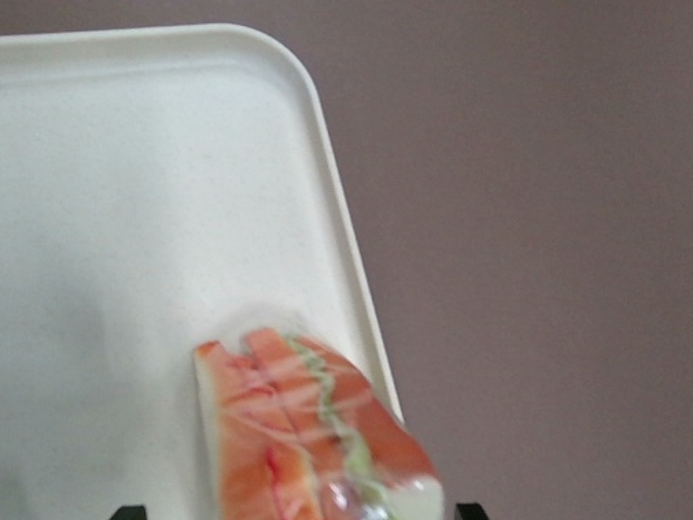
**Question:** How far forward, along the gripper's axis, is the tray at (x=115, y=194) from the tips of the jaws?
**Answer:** 0.060 m

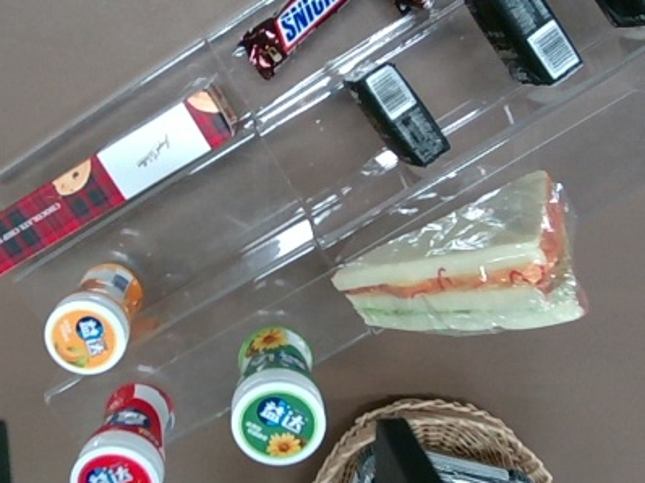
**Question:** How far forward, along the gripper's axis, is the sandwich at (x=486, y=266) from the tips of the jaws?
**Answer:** 0.174 m

